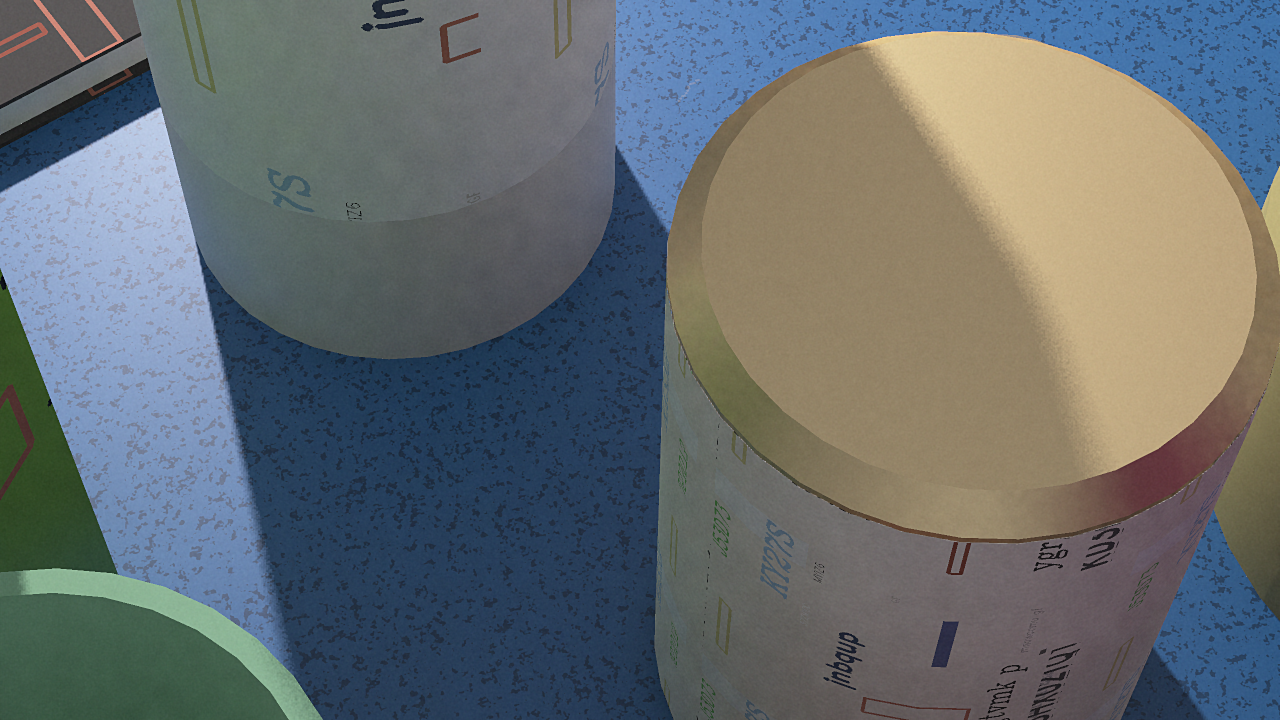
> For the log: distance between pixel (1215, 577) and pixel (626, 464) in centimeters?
Around 9.7 centimeters.
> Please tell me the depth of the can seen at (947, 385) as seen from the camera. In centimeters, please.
Around 27.3 centimeters.
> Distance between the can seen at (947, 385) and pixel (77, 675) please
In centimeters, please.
Around 10.6 centimeters.
